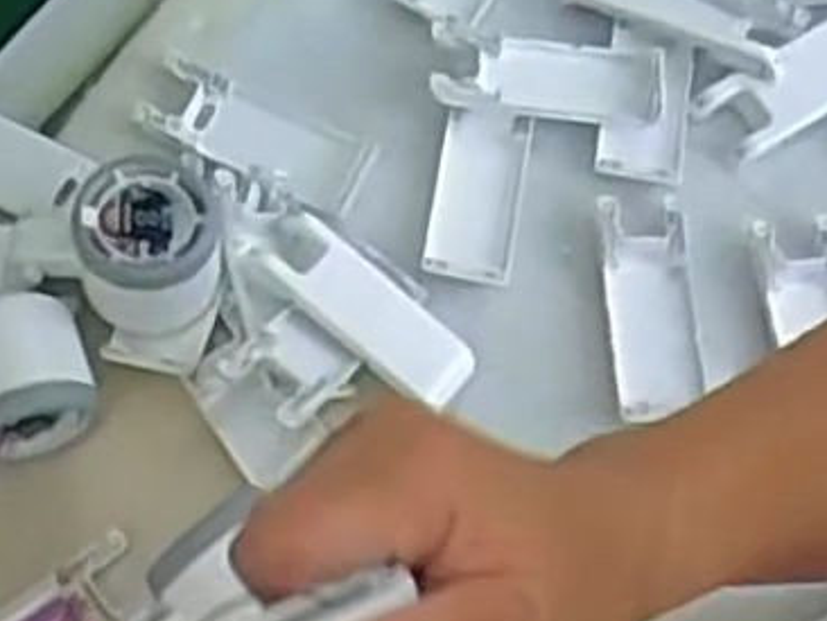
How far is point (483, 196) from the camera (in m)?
0.658
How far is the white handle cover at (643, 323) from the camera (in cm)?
65.1
